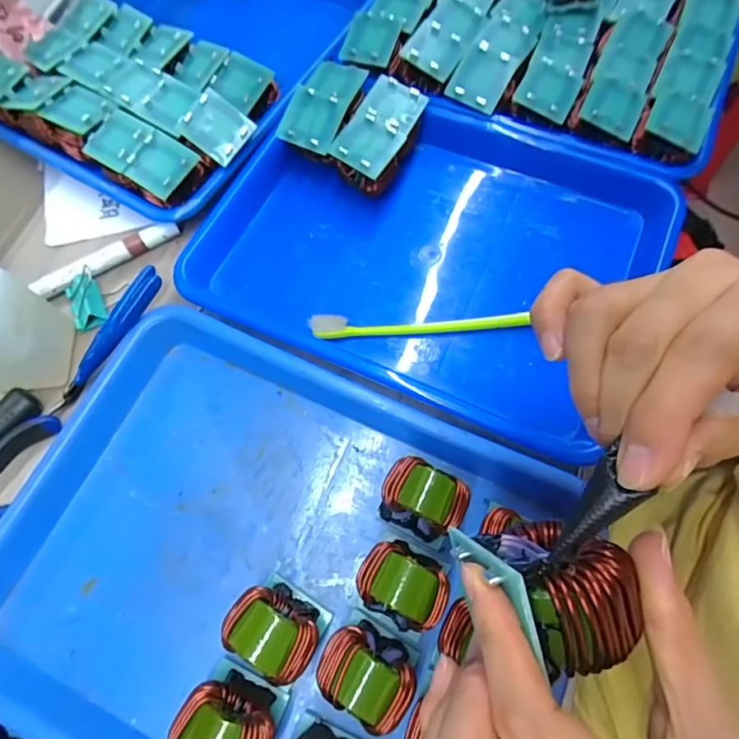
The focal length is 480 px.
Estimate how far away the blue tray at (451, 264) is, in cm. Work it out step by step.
Edges: (173, 273), (587, 434)
Real size ≈ 34.2 cm
Apparent size = √((587 − 173)² + (434 − 273)²) = 444 px
Depth = focal length × real size / apparent size = 480 × 34.2 / 444 = 37.0 cm
